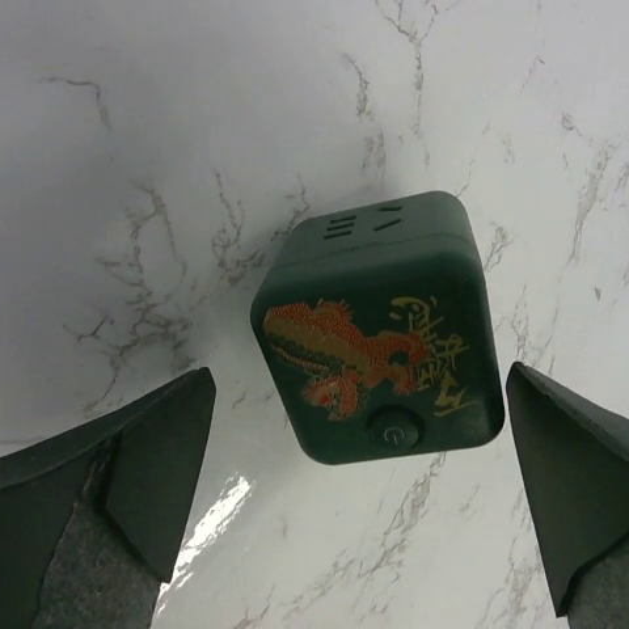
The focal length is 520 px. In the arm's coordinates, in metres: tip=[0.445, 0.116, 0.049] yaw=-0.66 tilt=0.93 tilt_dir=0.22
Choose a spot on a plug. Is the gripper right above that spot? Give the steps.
Plug: at (379, 328)
Going straight down, the gripper lands at: (358, 380)
Gap right in the picture: about -0.012 m (measured parallel to the ground, though from here the point appears right of the landing spot)
Gap up in the picture: about 0.022 m
Picture right, in the arm's axes = (cos(yaw), sin(yaw)) = (cos(-0.66), sin(-0.66)) = (0.790, -0.613)
Picture up, in the arm's axes = (-sin(yaw), cos(yaw)) = (0.613, 0.790)
Move = gap right * picture right + gap up * picture up = -0.012 * (0.790, -0.613) + 0.022 * (0.613, 0.790) = (0.004, 0.025) m
New position = tip + move = (0.445, 0.116) + (0.004, 0.025) = (0.449, 0.141) m
Length of the move = sqrt(0.004^2 + 0.025^2) = 0.025 m
Lined up (within 0.02 m)? 0.025 >= 0.02, so no
